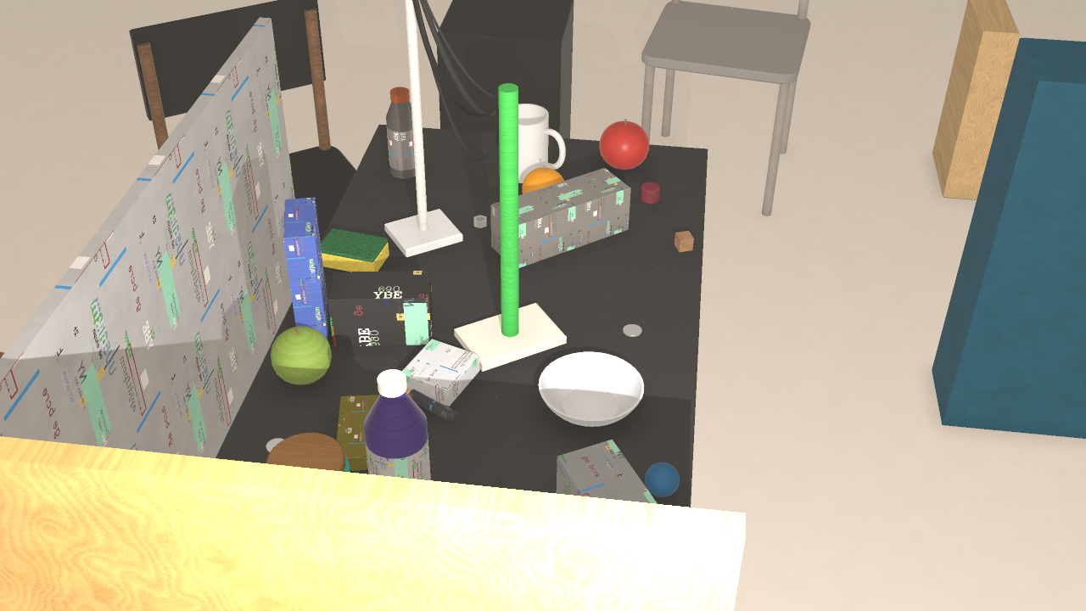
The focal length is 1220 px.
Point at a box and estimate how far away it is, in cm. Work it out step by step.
Location: (441, 371)
Edge pixels: (414, 358), (468, 383)
Apparent size = √((468 - 414)² + (383 - 358)²) = 60 px
Real size ≈ 7.7 cm
Depth = focal length × real size / apparent size = 1220 × 7.7 / 60 = 156.6 cm
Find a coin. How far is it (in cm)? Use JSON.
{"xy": [632, 330], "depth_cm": 165.6}
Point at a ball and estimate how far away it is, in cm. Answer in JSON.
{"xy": [662, 479], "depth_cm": 138.8}
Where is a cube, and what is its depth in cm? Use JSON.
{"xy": [684, 241], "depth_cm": 179.9}
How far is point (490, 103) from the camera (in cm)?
314.5
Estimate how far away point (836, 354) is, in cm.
312.0
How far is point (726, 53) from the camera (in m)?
3.457
